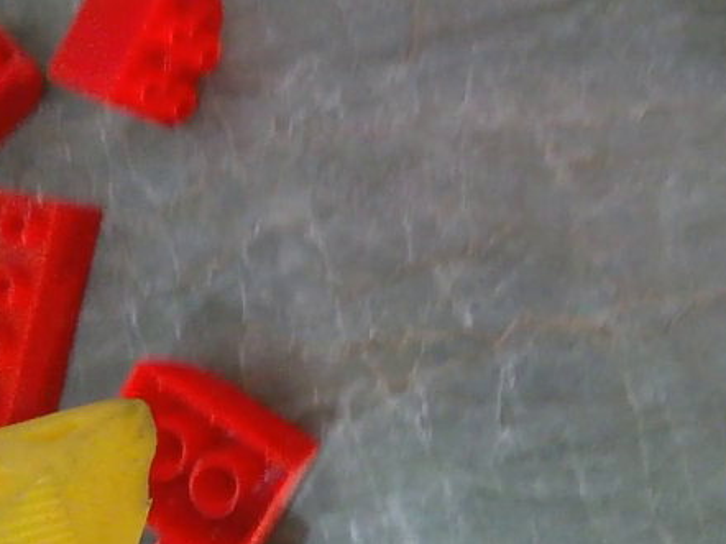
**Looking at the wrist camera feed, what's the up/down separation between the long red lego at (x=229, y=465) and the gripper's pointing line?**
0.053 m down

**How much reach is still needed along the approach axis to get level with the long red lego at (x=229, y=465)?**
0.040 m

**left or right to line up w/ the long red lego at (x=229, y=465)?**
Left

